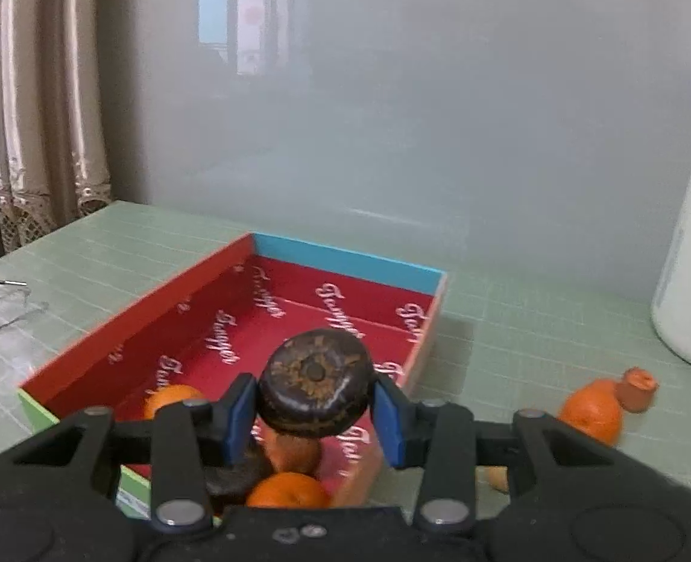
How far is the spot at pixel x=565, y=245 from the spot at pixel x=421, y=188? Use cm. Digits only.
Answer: 17.0
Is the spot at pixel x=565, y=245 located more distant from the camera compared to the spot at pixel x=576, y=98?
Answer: Yes
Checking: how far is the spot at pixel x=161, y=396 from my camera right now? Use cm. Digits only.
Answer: 21.3
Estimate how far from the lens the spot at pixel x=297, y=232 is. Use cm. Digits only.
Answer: 56.9
